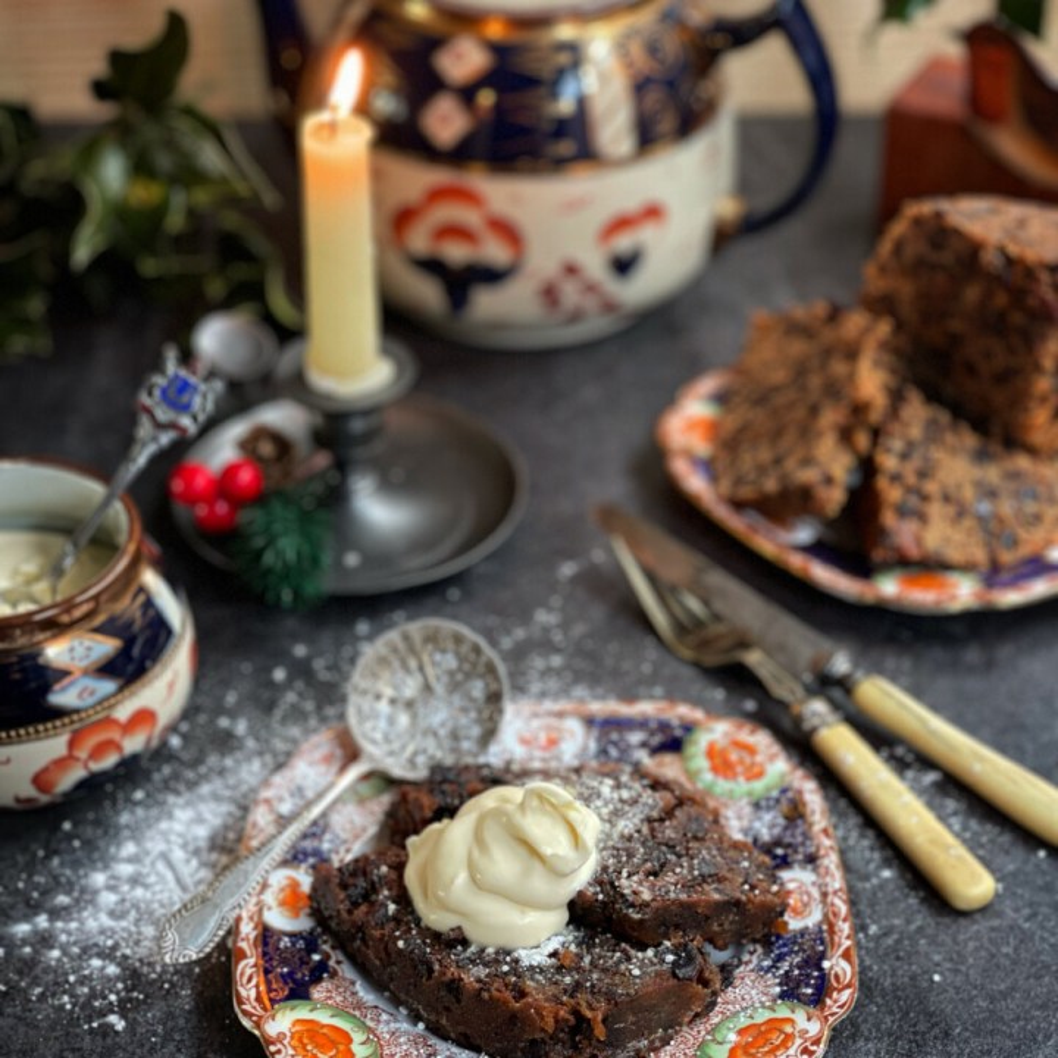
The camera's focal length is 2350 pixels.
The camera sees the silver fork at a depth of 78.7 centimetres.
The lit candle sits 82.5 centimetres from the camera.
In this photo, of the candlestick drip tray and the ornate silver spoon @ (391, 735), the more distant one is the candlestick drip tray.
